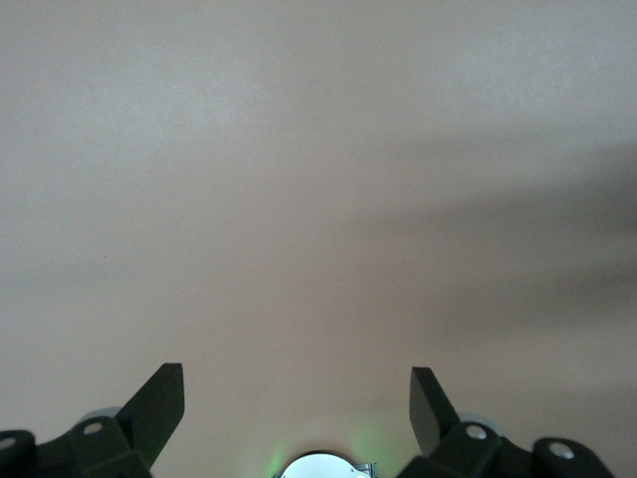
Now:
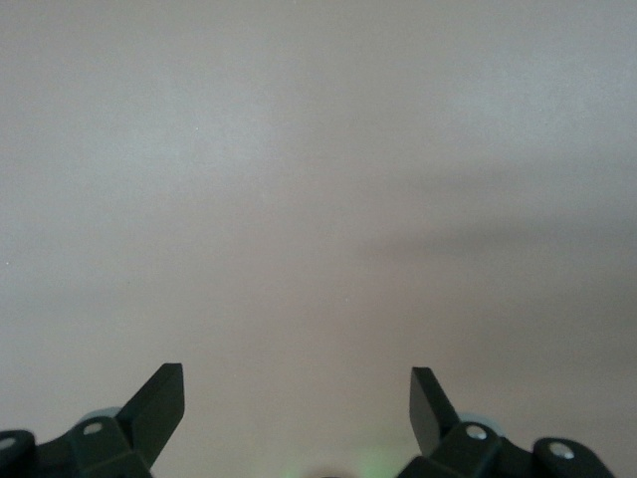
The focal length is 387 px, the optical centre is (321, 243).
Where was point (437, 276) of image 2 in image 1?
[433, 249]
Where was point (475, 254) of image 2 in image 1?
[473, 226]
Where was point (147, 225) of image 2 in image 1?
[123, 195]
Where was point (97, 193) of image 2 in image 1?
[65, 159]
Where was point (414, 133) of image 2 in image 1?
[414, 95]
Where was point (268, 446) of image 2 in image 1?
[258, 421]
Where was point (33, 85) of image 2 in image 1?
out of view
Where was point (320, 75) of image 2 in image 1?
[312, 27]
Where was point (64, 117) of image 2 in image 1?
[20, 70]
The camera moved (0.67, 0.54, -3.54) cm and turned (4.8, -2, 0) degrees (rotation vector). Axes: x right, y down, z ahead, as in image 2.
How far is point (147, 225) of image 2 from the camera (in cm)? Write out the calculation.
In image 1: (123, 195)
Lens distortion: small
With the camera's turn undone = (123, 195) rotated by (-4.8, 2, 0) degrees = (141, 228)
Shift in x = 141 - 147 = -6 px, too small to triangulate
Depth ~ 59.5 cm
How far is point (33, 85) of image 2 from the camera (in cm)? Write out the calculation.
In image 1: out of view, so can't triangulate
Depth ~ 55.4 cm
